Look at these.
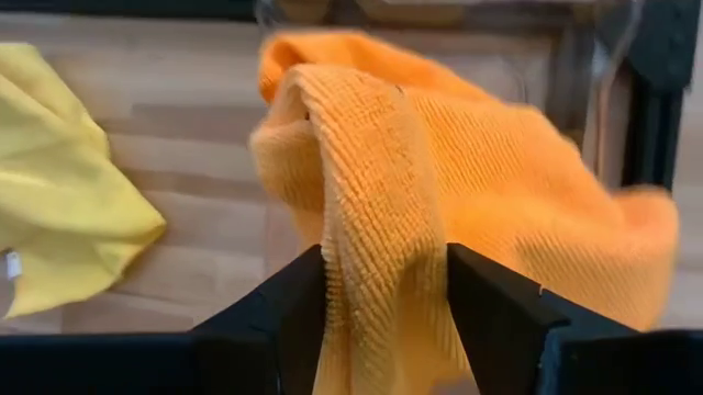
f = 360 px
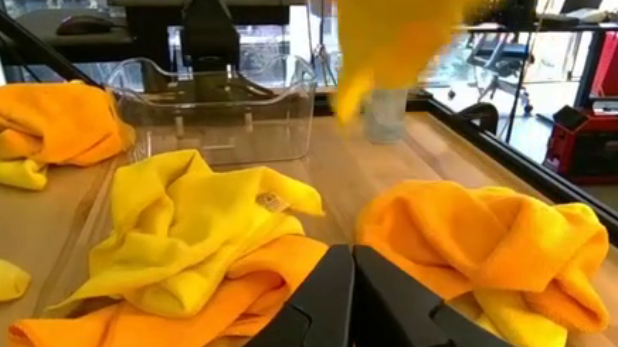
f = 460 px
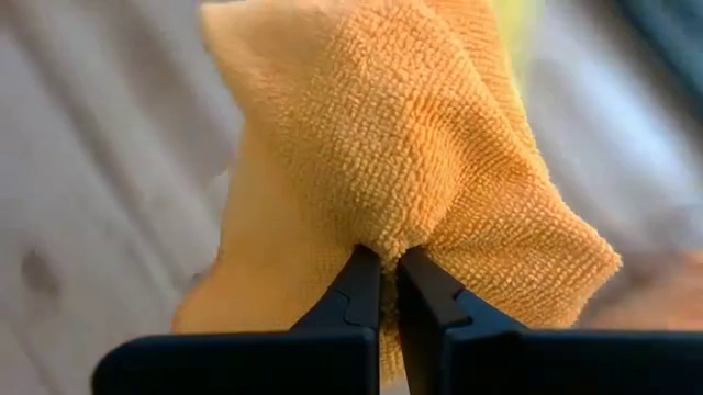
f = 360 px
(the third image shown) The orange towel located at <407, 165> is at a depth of 98 millimetres.
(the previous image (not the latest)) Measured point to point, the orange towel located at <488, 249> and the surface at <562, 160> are 2490 millimetres apart.
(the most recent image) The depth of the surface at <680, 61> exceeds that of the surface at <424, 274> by 215 millimetres.
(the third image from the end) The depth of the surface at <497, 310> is 74 millimetres.
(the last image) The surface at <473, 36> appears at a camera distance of 124 millimetres.
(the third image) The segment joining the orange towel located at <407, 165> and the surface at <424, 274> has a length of 31 millimetres.
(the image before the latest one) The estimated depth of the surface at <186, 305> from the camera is 302 millimetres.
